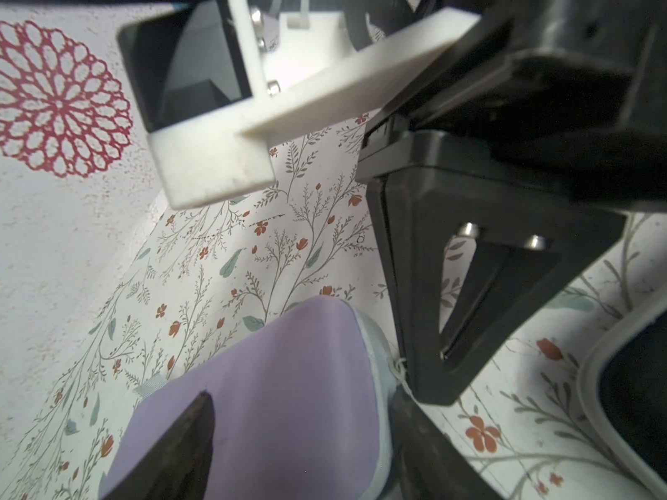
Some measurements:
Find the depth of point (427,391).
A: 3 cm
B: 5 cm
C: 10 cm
C
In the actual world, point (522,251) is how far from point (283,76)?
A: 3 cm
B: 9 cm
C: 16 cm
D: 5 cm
B
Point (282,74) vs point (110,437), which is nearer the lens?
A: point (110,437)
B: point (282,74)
B
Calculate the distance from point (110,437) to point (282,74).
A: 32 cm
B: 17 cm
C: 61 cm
A
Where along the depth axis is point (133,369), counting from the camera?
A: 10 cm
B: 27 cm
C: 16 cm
B
